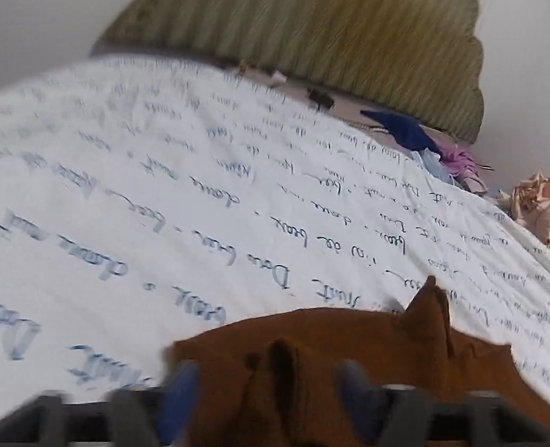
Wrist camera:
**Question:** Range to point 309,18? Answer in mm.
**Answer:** 1187

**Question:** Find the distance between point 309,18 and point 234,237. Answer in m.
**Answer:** 1.126

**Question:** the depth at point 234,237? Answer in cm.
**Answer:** 31.9

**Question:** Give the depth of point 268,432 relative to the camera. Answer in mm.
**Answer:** 175

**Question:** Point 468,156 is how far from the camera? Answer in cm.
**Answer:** 124.0

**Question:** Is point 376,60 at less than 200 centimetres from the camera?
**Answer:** yes

